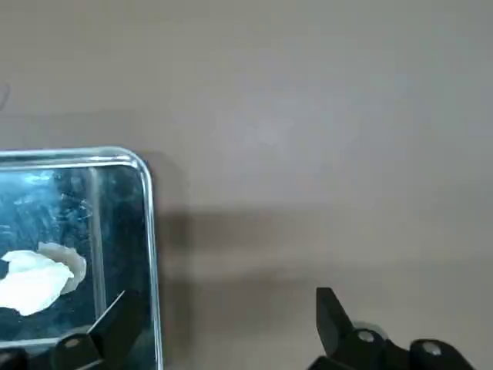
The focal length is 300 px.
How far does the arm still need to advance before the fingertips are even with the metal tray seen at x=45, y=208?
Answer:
7.4 centimeters.
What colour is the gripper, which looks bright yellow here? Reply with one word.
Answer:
Black
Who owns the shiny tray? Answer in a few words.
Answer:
Can't tell from the photo.
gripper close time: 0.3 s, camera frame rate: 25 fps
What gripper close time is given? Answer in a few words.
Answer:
0.3 s
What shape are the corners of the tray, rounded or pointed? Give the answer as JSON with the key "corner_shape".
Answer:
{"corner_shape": "rounded"}
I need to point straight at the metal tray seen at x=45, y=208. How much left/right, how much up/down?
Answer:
14.6 centimeters to the left; 2.9 centimeters up.
